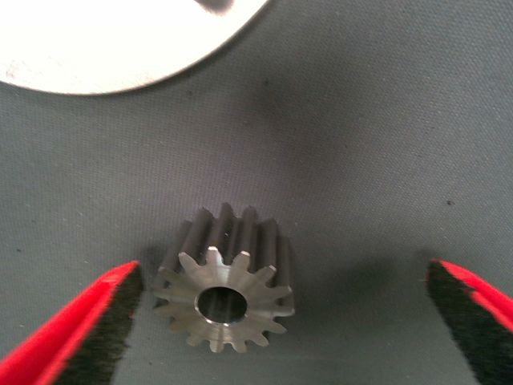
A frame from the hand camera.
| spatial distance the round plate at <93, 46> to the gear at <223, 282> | 6.9 cm |
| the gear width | 3.8 cm |
